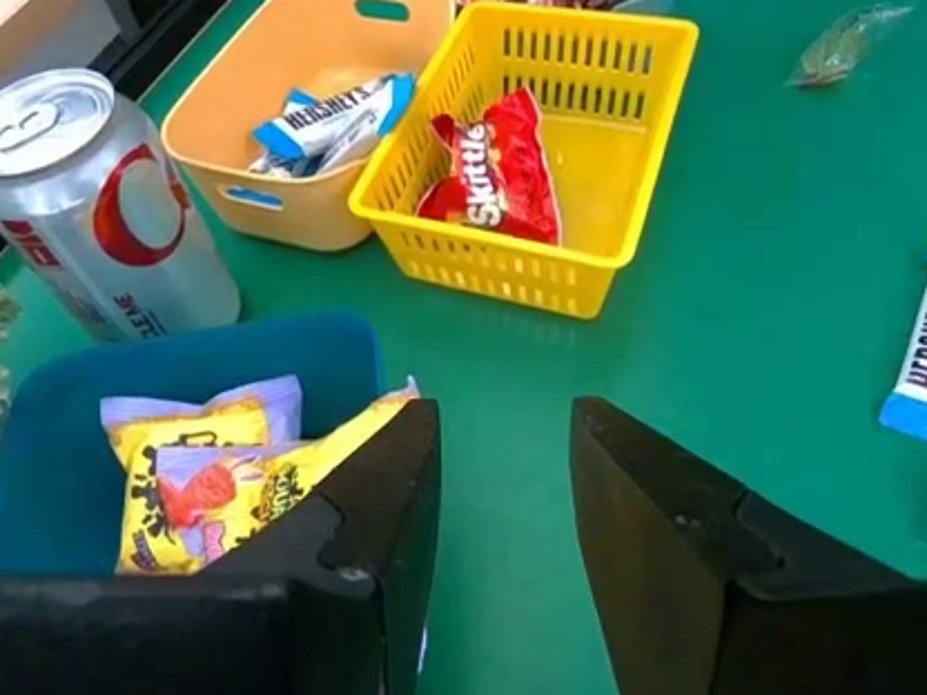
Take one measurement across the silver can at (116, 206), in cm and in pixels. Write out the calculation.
True size ≈ 5.9 cm
Edge pixels: (24, 255), (177, 174)
Size in the image = √((177 - 24)² + (255 - 174)²) = 173 px
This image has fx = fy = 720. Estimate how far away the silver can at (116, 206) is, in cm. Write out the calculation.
Distance = focal length · true size / size in the image = 720 · 5.9 / 173 = 24.6 cm
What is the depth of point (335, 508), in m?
0.070
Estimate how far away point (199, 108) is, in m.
0.348
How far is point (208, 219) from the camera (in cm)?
37.6
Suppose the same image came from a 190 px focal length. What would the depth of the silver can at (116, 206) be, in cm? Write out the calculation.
Distance = focal length · true size / size in the image = 190 · 5.9 / 173 = 6.5 cm
